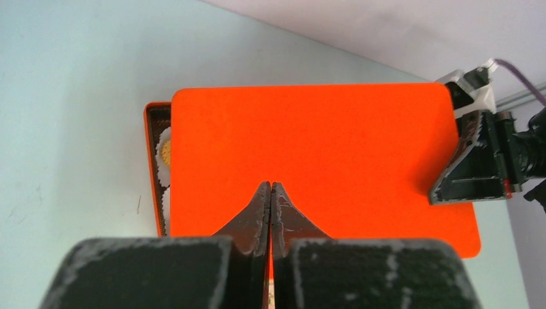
Input: Would the spot at column 398, row 162 be more than 20 cm from the camera in this shot? Answer yes or no.
Output: Yes.
Input: Let me check the distance from the spot at column 189, row 13 to the spot at column 454, row 212. Measure in cm. Answer in a sentence.
Output: The actual distance between the spot at column 189, row 13 and the spot at column 454, row 212 is close to 51.2 cm.
Input: What distance separates the spot at column 518, row 53 from the spot at column 398, row 162? Measure in cm. Answer in a sentence.
Output: As the crow flies, the spot at column 518, row 53 to the spot at column 398, row 162 is 57.4 cm.
Input: The spot at column 189, row 13 is how far from the camera? Measure in cm. Answer in a sentence.
Output: From where the picture was taken, the spot at column 189, row 13 is about 49.8 cm away.
Input: If I drew a straight line from the spot at column 246, row 104 to the spot at column 50, row 208, how long would it be? Measure in cm. Answer in a sentence.
Output: The vector from the spot at column 246, row 104 to the spot at column 50, row 208 has a length of 29.1 cm.
Input: depth check: the spot at column 50, row 208 vs the spot at column 454, row 212, which is farther
Answer in a sentence.
Output: For the spot at column 50, row 208 versus the spot at column 454, row 212, the deeper object is the spot at column 50, row 208.
